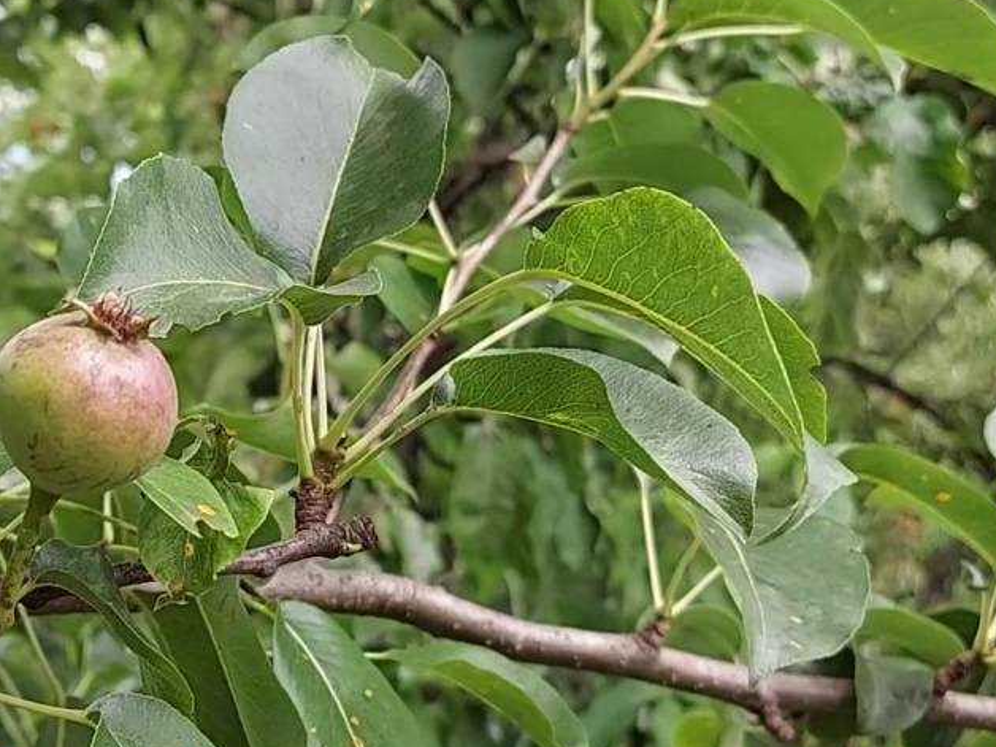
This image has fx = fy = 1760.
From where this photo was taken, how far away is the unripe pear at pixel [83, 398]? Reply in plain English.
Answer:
From where the picture was taken, the unripe pear at pixel [83, 398] is about 37.6 cm away.
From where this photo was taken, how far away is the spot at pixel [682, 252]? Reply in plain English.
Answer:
From where the picture was taken, the spot at pixel [682, 252] is about 40.5 cm away.
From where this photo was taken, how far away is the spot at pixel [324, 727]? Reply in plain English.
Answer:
From where the picture was taken, the spot at pixel [324, 727] is about 54.4 cm away.
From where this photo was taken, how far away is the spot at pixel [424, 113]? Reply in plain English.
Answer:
From where the picture was taken, the spot at pixel [424, 113] is about 48.3 cm away.
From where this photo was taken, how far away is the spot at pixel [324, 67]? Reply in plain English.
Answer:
From where the picture was taken, the spot at pixel [324, 67] is about 50.4 cm away.
